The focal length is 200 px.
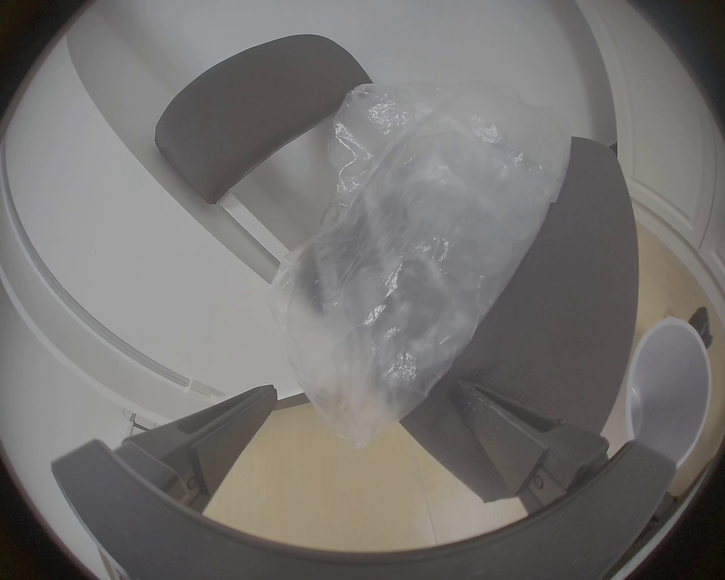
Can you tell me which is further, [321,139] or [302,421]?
[302,421]

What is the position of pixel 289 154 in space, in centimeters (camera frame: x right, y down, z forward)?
(-17.7, -33.3, 39.9)

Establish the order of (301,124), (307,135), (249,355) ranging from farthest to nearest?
(249,355) > (307,135) > (301,124)

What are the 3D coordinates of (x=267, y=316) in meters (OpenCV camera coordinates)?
(-0.183, 0.051, 0.356)

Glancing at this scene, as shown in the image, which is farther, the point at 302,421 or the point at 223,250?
the point at 302,421

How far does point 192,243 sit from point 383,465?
0.648 meters

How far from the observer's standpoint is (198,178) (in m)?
0.198

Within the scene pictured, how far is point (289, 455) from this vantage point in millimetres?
554

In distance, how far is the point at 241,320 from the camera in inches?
14.00

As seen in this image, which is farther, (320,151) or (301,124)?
(320,151)

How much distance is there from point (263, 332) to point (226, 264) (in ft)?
0.568

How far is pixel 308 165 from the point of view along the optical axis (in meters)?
0.421

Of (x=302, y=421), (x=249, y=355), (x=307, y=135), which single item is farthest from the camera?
(x=302, y=421)

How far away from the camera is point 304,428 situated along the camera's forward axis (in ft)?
1.973

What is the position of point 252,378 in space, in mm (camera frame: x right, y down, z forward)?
(-340, 272, 524)

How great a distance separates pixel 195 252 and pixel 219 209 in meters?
0.080

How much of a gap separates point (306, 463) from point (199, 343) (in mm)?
511

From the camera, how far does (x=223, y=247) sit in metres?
0.252

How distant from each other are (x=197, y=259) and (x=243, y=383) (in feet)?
1.587

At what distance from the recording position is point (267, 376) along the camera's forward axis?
0.519 m

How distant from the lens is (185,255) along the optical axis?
0.245 meters

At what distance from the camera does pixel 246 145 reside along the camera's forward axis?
0.216 m

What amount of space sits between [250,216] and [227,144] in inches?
4.54
